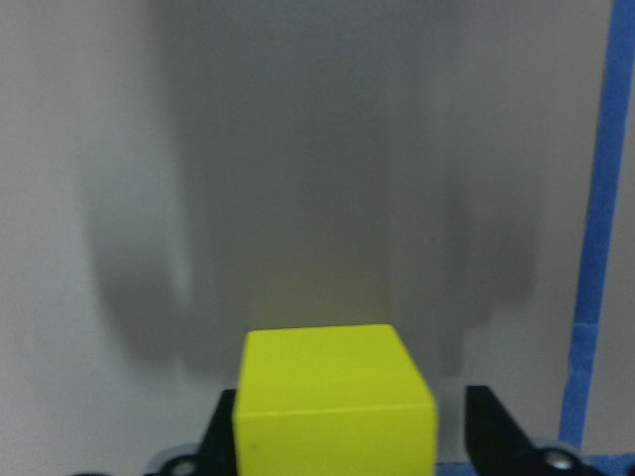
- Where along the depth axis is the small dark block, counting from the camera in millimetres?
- No small dark block in view.
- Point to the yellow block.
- (334, 399)
